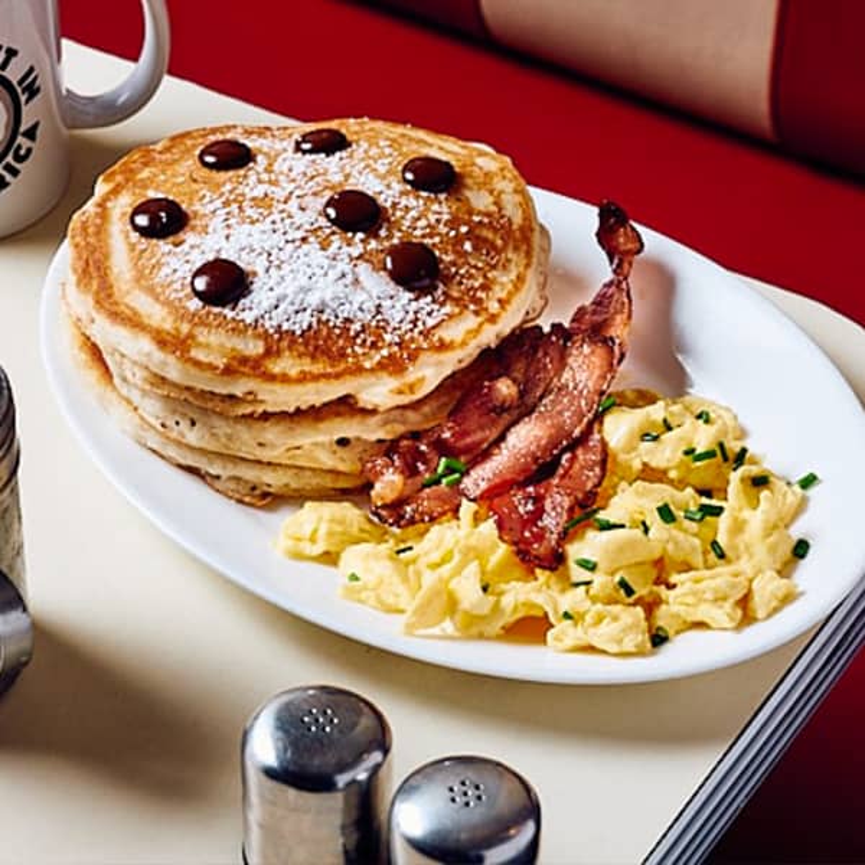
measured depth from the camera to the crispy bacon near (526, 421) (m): 0.859
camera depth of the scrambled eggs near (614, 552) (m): 0.802
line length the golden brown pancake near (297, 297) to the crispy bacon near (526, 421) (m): 0.080
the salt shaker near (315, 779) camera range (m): 0.717
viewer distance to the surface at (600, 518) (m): 0.815
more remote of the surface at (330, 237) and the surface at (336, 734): surface at (330, 237)
